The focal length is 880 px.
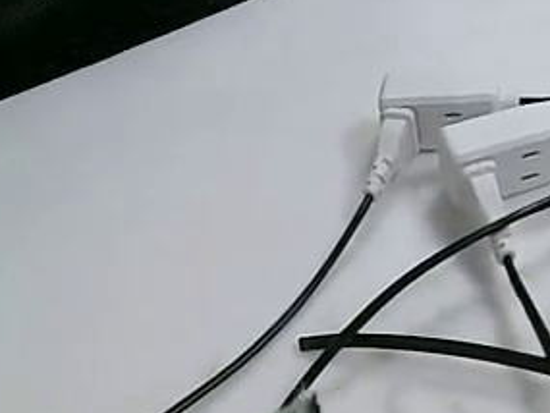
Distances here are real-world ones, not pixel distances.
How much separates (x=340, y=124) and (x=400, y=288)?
79 mm

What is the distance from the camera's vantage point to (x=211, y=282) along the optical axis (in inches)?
11.61

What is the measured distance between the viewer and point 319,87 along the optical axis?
0.338 metres

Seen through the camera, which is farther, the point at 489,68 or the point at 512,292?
the point at 489,68

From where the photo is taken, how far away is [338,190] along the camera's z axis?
0.306 meters

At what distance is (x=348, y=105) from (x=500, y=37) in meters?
0.065

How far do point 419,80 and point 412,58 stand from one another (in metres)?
0.020

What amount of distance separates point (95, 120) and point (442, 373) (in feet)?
0.587

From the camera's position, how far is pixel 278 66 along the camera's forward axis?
1.152 feet

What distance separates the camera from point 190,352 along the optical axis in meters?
0.281

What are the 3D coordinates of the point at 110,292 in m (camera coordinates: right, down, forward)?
(-0.055, 0.029, 0.303)

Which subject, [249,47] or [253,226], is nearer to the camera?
[253,226]

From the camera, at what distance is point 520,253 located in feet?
0.900

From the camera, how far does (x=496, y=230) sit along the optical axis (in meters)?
0.274

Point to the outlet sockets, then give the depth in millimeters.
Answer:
(522, 151), 290 millimeters

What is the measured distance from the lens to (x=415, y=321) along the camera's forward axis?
10.54 inches

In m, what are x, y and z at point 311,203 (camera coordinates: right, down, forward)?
(0.013, -0.001, 0.305)
